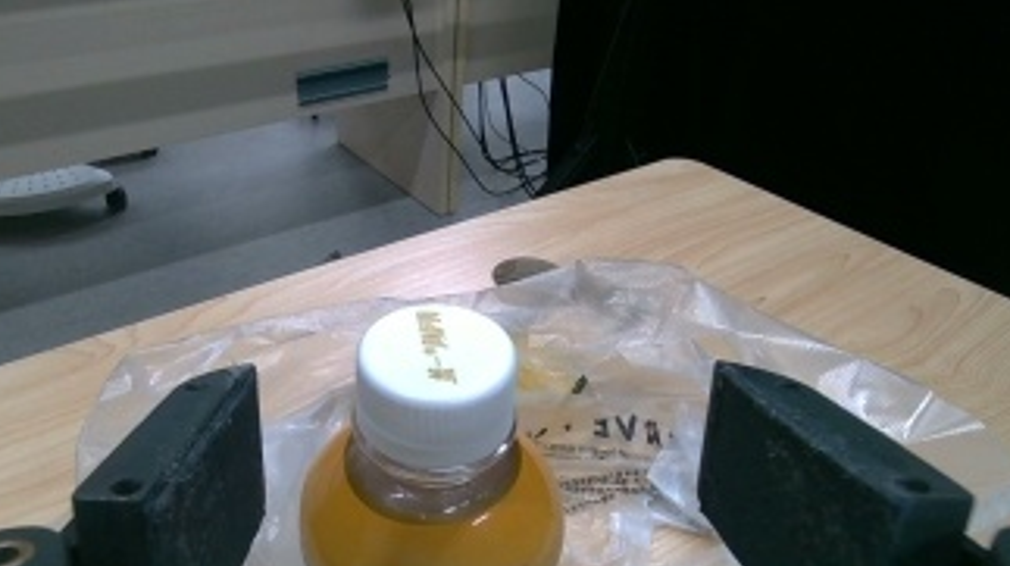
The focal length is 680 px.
1. Should the robot plan a narrower path for the white cap @ (439, 364) than for the bottle @ (433, 517)?
yes
2. Which would need the larger protective sleeve, the white cap @ (439, 364) or the bottle @ (433, 517)?
the bottle
